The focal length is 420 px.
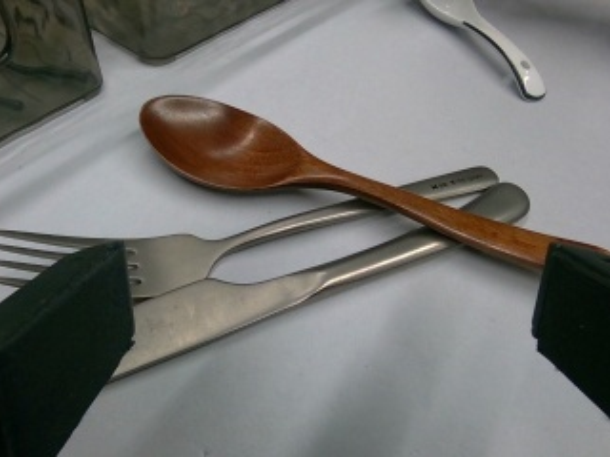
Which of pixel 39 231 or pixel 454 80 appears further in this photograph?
pixel 454 80

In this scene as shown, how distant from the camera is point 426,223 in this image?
0.155 metres

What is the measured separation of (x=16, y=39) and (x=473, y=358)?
0.193m

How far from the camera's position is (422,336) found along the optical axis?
0.139 m

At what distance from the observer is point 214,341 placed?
0.416 ft

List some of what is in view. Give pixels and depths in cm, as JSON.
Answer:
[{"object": "fork", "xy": [178, 258], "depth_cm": 14.0}, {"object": "wooden spoon", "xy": [292, 166], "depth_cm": 16.0}, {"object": "steel knife", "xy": [273, 296], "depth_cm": 13.6}]

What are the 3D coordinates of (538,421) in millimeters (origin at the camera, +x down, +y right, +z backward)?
(59, 72, -128)

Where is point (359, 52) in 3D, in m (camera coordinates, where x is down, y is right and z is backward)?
(-0.104, 0.032, -0.243)

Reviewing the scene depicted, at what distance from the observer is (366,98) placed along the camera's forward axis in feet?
0.711

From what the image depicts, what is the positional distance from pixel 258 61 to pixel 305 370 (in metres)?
0.166

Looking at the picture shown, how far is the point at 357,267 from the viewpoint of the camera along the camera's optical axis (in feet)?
0.479

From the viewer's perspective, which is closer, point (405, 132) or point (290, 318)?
point (290, 318)

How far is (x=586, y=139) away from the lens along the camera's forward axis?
0.223 metres

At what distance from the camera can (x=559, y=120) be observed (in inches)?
9.11

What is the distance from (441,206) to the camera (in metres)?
0.157

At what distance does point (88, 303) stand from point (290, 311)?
0.253 feet

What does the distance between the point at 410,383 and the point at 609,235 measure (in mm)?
122

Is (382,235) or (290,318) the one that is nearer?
(290,318)
